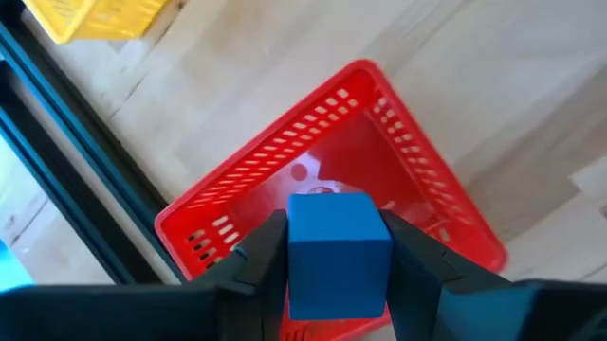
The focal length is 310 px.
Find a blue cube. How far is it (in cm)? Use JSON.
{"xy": [339, 248], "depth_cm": 8.2}
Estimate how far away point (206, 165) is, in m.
0.236
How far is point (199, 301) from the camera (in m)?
0.035
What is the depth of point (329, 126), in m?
0.196
